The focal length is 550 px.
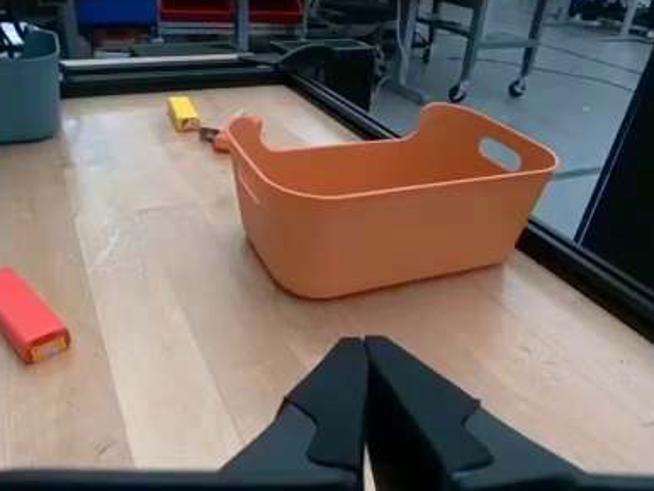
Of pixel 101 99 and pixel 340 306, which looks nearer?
pixel 340 306

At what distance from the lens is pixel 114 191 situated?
451mm

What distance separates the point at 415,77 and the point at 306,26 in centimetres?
88.8

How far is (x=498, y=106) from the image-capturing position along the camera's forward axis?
140.25 inches

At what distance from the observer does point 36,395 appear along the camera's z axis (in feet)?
0.85

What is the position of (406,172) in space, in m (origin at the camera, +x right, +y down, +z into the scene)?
(0.067, -0.061, 0.465)

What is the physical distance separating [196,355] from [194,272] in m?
0.08

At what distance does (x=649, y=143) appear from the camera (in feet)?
4.53

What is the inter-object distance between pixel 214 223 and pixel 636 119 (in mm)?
1361

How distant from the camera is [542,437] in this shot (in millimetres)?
263

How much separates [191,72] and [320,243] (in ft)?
1.67

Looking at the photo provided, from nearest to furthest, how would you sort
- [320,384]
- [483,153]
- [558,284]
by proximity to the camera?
[320,384]
[558,284]
[483,153]

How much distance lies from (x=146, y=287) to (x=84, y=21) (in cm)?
350.0

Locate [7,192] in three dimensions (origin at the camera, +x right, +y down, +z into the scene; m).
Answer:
(-0.256, -0.042, 0.432)

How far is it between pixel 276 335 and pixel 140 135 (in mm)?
345

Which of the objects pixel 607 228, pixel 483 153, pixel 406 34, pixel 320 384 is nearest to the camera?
pixel 320 384

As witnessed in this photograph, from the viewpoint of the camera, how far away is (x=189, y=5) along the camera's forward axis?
3574mm

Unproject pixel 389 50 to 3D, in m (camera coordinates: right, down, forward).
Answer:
(0.453, -1.418, 4.034)

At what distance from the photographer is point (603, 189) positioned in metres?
1.53

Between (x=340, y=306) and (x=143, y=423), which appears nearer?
(x=143, y=423)

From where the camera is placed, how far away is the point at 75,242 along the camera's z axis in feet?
1.25

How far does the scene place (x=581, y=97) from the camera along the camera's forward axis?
388.0cm

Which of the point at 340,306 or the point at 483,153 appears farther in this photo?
the point at 483,153
